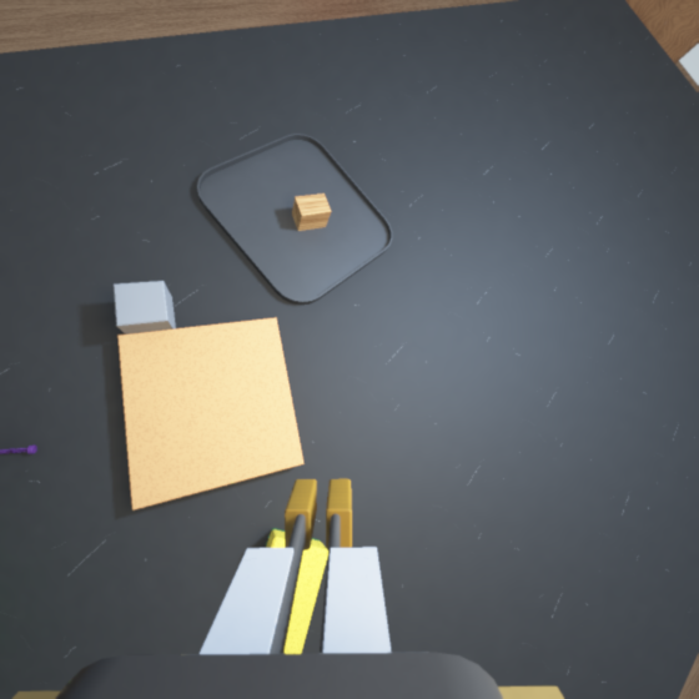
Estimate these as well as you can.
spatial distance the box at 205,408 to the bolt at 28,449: 0.153 meters.
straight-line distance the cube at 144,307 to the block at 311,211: 0.229 meters.
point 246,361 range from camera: 0.360 meters.
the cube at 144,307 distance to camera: 0.322 meters.
